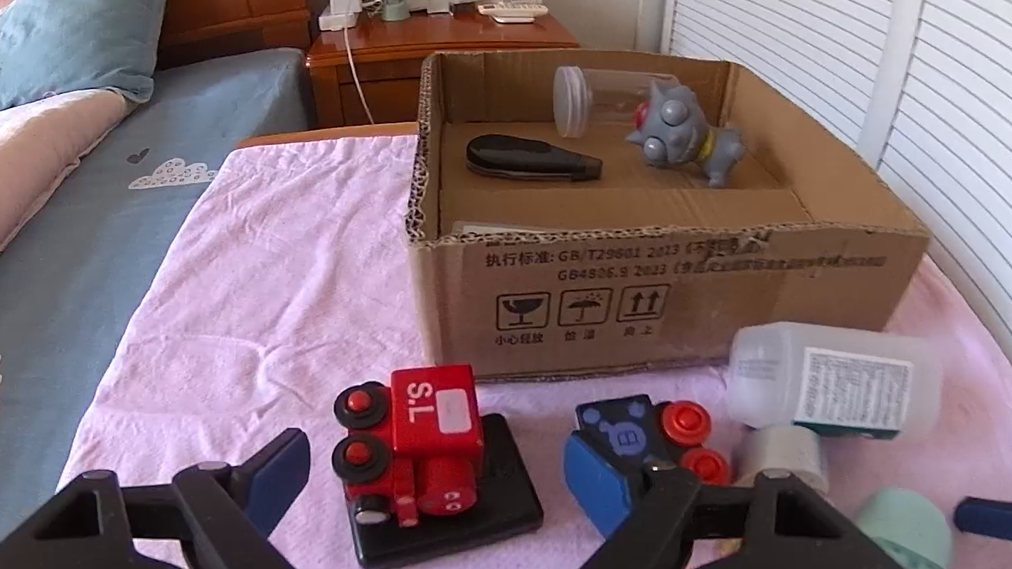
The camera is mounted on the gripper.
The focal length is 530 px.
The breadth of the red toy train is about 0.05 m.
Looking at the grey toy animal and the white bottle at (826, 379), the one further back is the grey toy animal.
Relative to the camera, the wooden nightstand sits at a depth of 0.81 m.
